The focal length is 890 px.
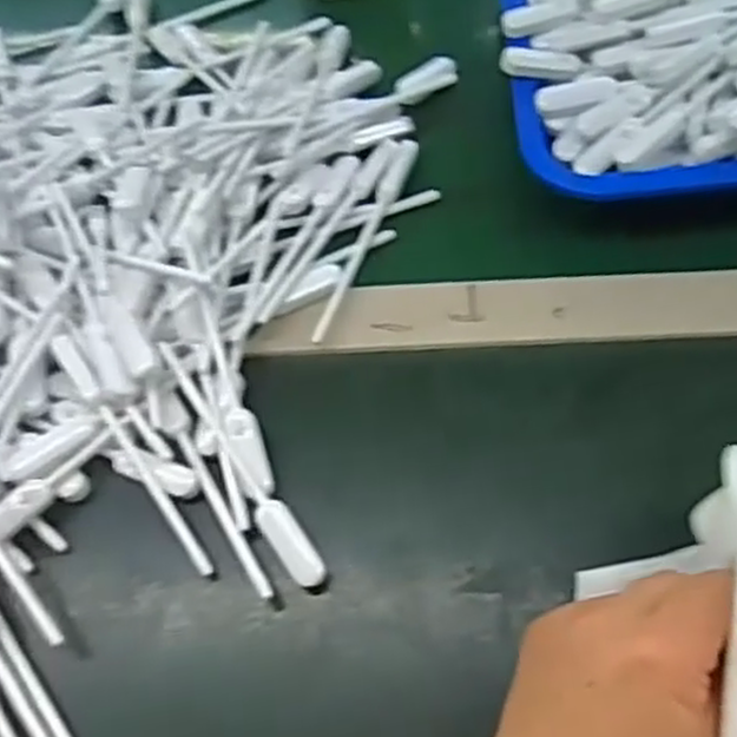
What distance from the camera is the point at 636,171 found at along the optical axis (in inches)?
17.95

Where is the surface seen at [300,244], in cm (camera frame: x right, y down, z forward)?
(-3.4, -6.6, 49.1)

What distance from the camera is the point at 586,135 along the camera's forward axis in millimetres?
463

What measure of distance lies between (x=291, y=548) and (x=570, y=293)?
0.191m

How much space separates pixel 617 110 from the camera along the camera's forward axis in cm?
46.0

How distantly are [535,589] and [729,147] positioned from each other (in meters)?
0.252

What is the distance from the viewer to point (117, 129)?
551mm

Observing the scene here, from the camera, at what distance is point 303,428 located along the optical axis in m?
0.453

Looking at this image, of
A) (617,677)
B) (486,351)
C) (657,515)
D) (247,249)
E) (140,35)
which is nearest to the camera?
(617,677)

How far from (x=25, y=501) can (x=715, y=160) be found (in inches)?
15.06

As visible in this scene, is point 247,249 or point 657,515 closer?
point 657,515

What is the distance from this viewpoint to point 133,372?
0.443m

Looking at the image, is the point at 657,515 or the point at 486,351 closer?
the point at 657,515

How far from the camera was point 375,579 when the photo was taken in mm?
413

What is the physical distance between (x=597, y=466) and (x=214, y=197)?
0.251m

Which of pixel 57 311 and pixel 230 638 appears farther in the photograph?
pixel 57 311

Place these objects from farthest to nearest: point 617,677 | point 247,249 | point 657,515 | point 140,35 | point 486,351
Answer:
point 140,35
point 247,249
point 486,351
point 657,515
point 617,677

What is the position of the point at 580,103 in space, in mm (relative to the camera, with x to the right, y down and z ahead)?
(114, -141, 464)

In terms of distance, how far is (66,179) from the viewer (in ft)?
1.747

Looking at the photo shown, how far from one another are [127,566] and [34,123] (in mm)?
295

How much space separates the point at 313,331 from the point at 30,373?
138 millimetres

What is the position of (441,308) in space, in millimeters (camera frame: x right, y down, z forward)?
(41, -32, 471)

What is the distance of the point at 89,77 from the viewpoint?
1.952 feet
